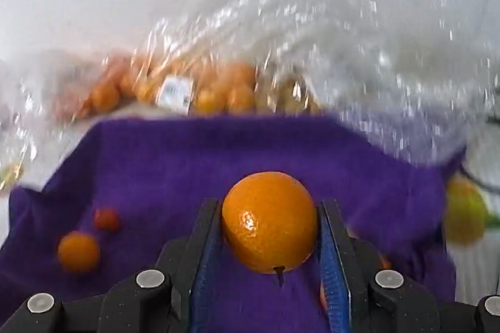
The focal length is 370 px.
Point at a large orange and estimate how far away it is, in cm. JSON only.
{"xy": [270, 222], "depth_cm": 10.3}
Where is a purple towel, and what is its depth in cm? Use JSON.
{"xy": [155, 172], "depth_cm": 33.6}
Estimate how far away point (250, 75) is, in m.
0.40
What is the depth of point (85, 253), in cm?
23.7
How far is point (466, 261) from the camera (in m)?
0.21
